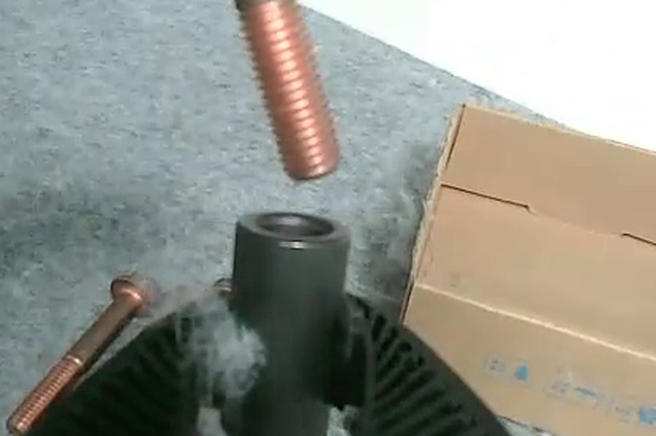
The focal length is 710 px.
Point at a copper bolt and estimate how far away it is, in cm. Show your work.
Location: (131, 291)
Opposite edges: (6, 424), (144, 278)
Span in the image = sqrt((144 - 6)^2 + (424 - 278)^2) = 201 px
Physical span: about 7.6 cm
Distance = focal length * physical span / span in the image = 710 * 7.6 / 201 = 26.8 cm
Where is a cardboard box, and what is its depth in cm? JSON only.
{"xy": [609, 288], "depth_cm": 32.8}
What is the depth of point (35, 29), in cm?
45.1
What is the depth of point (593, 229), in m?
0.36
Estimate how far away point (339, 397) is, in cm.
11.5
